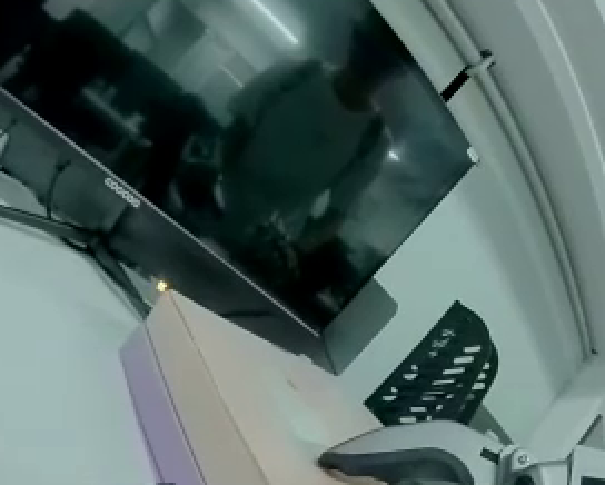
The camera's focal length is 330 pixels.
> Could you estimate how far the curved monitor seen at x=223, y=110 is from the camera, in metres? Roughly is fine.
Approx. 0.35 m
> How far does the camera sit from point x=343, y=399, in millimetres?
Approx. 366 mm
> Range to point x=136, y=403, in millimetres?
Approx. 213 mm
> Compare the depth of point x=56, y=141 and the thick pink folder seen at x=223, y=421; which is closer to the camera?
The thick pink folder seen at x=223, y=421
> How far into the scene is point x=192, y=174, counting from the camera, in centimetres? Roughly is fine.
Approx. 36 cm
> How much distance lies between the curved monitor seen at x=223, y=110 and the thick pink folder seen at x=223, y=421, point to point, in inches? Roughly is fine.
Approx. 12 in
